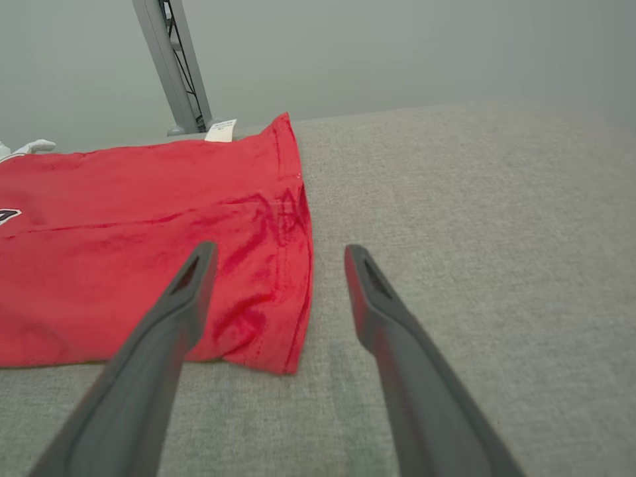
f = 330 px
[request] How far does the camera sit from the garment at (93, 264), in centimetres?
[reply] 17.7 centimetres or so.
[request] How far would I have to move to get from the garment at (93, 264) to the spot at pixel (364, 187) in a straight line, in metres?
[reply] About 0.179 metres, straight-line.
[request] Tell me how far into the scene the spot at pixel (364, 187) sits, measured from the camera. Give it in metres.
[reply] I'd say 0.229 metres.
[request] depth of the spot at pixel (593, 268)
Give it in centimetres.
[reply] Around 17.5 centimetres.
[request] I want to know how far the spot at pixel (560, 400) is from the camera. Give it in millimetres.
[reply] Approximately 131 millimetres.
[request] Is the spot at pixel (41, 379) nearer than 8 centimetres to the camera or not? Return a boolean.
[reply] False
